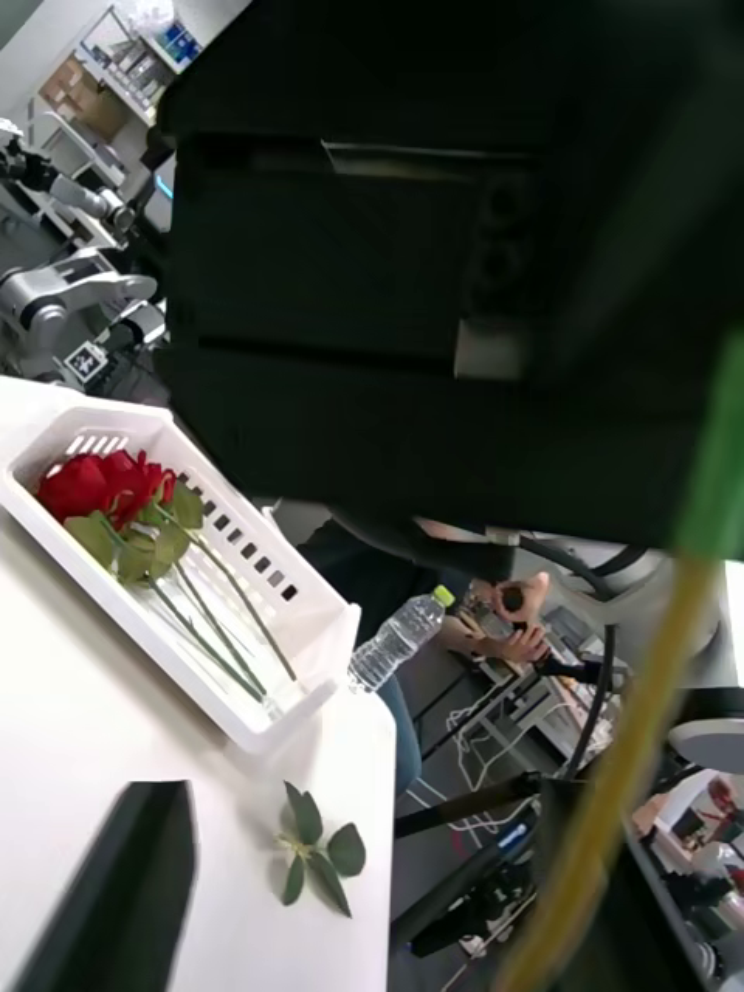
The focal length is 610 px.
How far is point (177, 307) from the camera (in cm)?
8.8
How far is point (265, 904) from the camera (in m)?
0.446
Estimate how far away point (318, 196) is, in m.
0.079
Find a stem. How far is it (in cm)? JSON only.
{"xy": [216, 625], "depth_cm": 68.1}
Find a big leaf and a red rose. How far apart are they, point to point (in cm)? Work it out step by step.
Big leaf: pixel (347, 853), depth ~ 56.2 cm
Red rose: pixel (81, 484), depth ~ 56.4 cm
Offset across the image ~ 42.4 cm
Depth offset = 56.4 - 56.2 = 0.2 cm
Total distance = sqrt(offset across the image**2 + depth offset**2) = sqrt(42.4**2 + 0.2**2) = 42.4 cm
